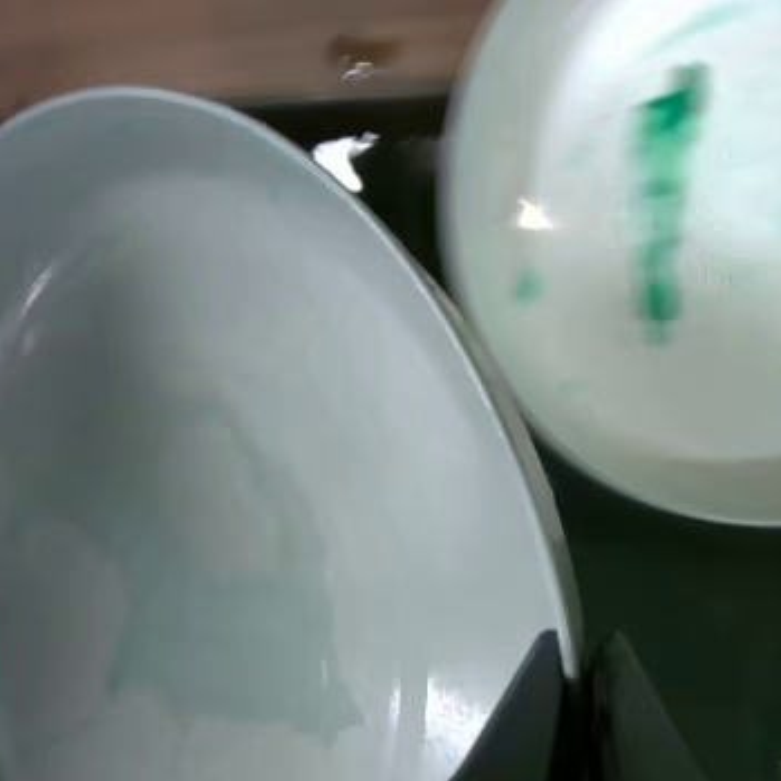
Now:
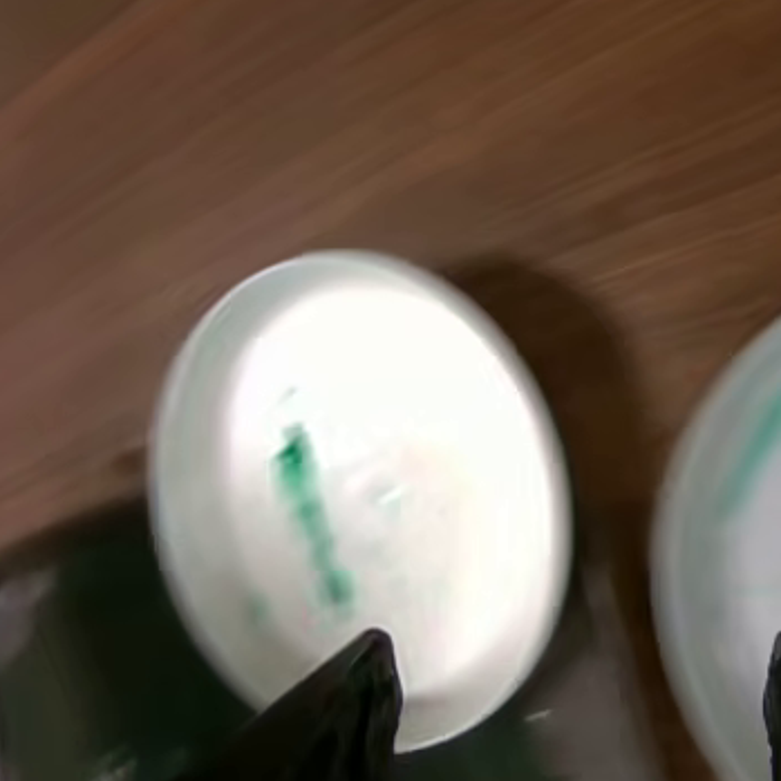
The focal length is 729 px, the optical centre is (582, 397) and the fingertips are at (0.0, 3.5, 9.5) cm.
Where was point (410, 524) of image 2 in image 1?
out of view
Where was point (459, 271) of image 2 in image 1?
out of view
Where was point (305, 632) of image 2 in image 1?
[591, 338]
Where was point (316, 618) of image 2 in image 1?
[616, 328]
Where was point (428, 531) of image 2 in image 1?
out of view
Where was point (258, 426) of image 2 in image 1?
[637, 53]
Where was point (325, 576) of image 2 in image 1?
[650, 281]
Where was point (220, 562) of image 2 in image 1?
[503, 213]
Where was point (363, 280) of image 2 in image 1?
out of view
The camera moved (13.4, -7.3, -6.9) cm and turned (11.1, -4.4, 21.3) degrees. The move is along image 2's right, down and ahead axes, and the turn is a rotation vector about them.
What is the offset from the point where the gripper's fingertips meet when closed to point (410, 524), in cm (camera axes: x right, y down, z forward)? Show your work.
Match in image 1: out of view, so can't triangulate
Depth ≈ 27.5 cm
Right of the camera = (x - centre x) · depth / focal length = (410 - 582) · 27.5 / 729 = -6.5 cm
Down from the camera = (y - centre y) · depth / focal length = (524 - 397) · 27.5 / 729 = 4.8 cm
From the fingertips = (right, down, depth) - fingertips = (-6.5, 4.8, 27.5) - (0.0, 3.5, 9.5) = (-6.5, 1.3, 18.0) cm
Is that point where the fingertips would close? no
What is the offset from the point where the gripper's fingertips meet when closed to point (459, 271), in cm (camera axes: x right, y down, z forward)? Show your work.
Match in image 1: out of view, so can't triangulate
Depth ≈ 29.1 cm
Right of the camera = (x - centre x) · depth / focal length = (459 - 582) · 29.1 / 729 = -4.9 cm
Down from the camera = (y - centre y) · depth / focal length = (271 - 397) · 29.1 / 729 = -5.0 cm
From the fingertips = (right, down, depth) - fingertips = (-4.9, -5.0, 29.1) - (0.0, 3.5, 9.5) = (-4.9, -8.5, 19.6) cm
Is that point where the fingertips would close? no
